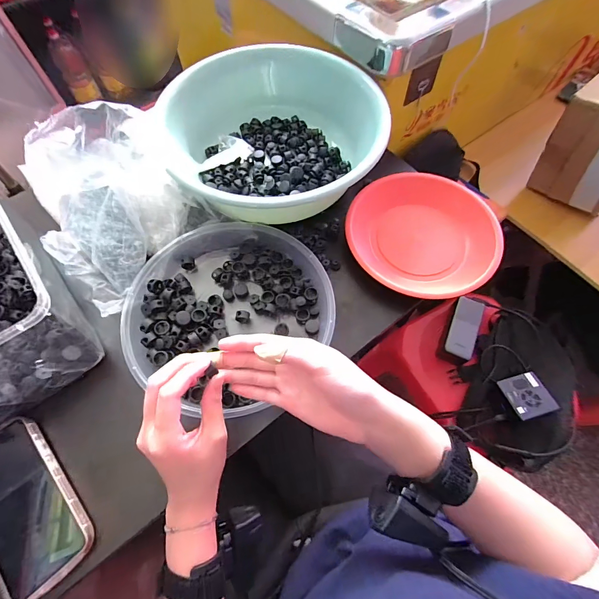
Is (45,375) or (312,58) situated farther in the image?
(312,58)

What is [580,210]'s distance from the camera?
0.729 meters

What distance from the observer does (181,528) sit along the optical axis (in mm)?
300

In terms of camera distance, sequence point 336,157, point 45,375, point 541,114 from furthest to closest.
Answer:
point 541,114 → point 336,157 → point 45,375

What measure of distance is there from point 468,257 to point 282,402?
304mm

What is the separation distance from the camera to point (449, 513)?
1.017 feet

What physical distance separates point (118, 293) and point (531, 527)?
1.542 ft

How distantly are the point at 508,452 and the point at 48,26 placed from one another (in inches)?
87.01

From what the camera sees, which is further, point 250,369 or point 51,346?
point 51,346

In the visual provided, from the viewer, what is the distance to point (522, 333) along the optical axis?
2.309 ft

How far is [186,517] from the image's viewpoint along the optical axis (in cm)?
29.8

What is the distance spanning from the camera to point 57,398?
0.391 metres

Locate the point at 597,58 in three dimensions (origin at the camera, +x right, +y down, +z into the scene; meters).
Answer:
(0.879, -0.711, 1.006)

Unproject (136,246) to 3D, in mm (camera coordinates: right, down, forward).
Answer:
(-202, -66, 424)

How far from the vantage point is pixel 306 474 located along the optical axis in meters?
0.475

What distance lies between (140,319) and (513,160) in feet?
2.895

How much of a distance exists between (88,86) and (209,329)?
1.750 metres

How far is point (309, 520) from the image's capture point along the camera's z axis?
440mm

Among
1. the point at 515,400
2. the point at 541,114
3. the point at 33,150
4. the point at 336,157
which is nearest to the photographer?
the point at 33,150

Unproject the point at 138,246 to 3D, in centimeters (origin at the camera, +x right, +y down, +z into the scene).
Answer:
(-20.0, -6.6, 42.4)

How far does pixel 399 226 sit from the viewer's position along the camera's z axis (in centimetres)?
46.9

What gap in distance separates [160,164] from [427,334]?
0.576m

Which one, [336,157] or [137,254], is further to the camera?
[336,157]
